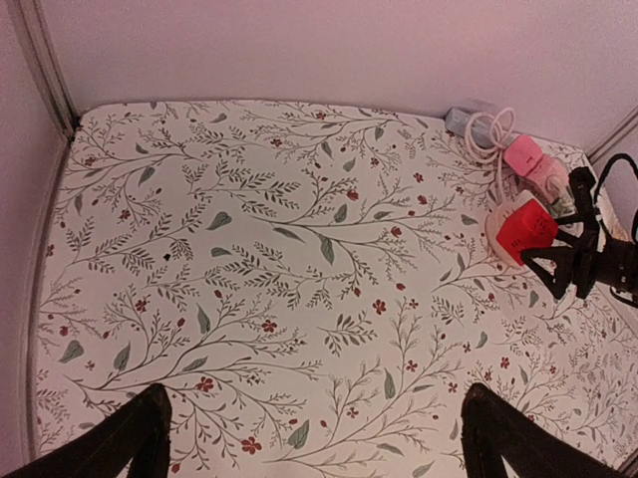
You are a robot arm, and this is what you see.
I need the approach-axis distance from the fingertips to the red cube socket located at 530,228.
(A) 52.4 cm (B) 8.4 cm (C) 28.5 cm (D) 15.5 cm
(C) 28.5 cm
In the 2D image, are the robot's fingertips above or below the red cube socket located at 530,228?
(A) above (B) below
(B) below
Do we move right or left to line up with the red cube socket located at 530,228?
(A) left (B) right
(B) right
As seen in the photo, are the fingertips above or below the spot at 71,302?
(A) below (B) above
(A) below
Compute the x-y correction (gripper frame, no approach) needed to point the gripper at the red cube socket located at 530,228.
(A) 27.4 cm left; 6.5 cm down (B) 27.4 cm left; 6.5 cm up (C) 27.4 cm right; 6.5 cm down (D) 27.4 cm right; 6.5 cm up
(C) 27.4 cm right; 6.5 cm down
